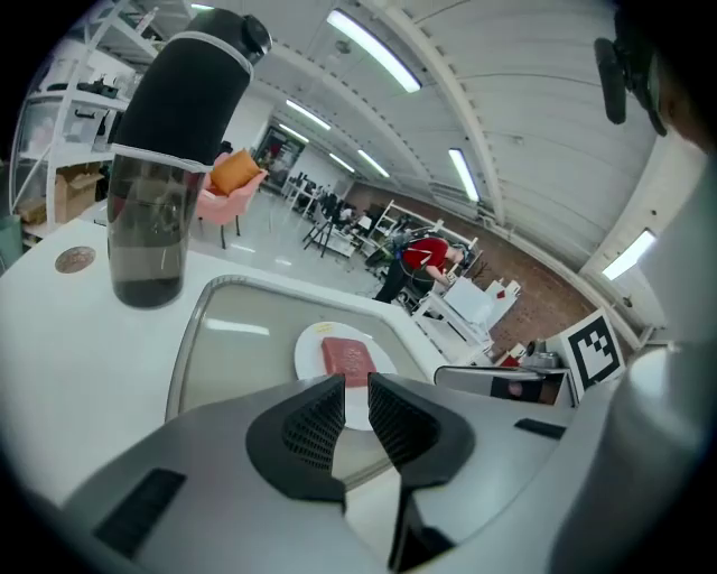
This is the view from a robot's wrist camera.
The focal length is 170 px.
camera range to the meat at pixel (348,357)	0.20 m
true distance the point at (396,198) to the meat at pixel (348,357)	5.94 m
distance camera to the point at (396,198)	5.14 m
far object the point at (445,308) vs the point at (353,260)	the point at (353,260)
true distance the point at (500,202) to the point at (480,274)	1.53 m
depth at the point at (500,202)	2.48 m
